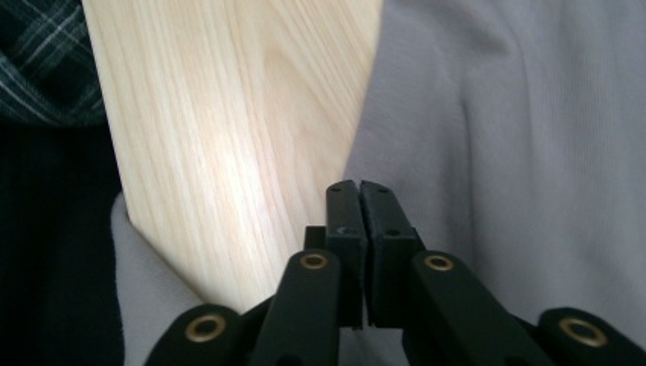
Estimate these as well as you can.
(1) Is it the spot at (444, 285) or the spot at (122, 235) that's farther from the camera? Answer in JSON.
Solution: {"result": "spot at (122, 235)"}
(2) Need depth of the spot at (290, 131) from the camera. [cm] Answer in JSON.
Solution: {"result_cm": 14.5}
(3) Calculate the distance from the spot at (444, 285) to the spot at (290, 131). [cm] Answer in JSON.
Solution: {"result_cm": 10.0}
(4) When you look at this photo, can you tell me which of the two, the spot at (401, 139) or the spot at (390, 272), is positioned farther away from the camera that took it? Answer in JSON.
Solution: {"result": "spot at (401, 139)"}
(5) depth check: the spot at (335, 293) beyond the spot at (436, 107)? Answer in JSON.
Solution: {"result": false}
